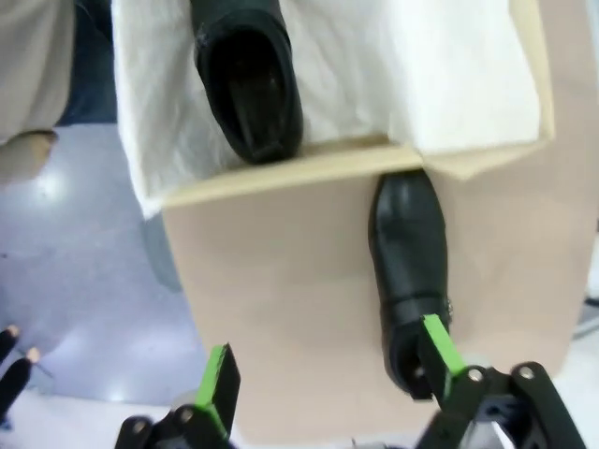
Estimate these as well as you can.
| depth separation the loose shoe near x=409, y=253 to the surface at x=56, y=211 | 98 centimetres |
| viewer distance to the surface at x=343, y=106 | 33 centimetres |
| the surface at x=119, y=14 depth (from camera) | 20 centimetres |
